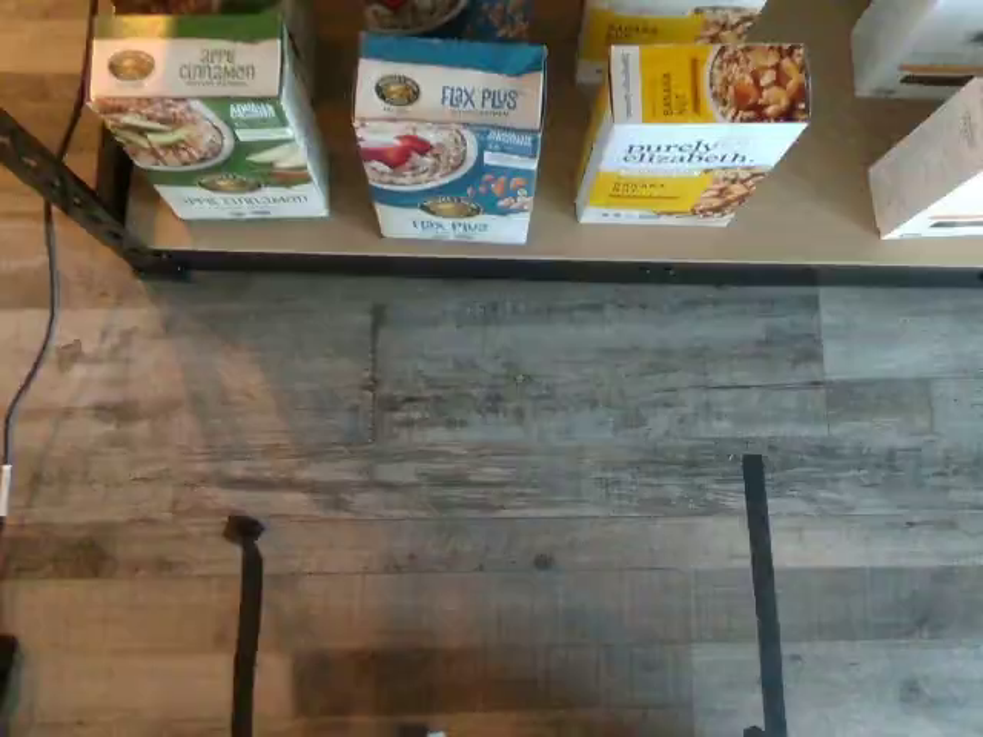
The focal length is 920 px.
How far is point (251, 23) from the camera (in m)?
0.612
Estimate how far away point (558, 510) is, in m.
0.838
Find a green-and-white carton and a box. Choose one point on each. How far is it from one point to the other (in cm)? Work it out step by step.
Green-and-white carton: pixel (203, 99), depth: about 60.0 cm
Box: pixel (695, 122), depth: about 61.1 cm
Offset across the image: about 31.9 cm
Depth offset = 61.1 - 60.0 = 1.1 cm
Distance = sqrt(offset across the image^2 + depth offset^2) = sqrt(31.9^2 + 1.1^2) = 31.9 cm
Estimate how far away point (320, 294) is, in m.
0.869
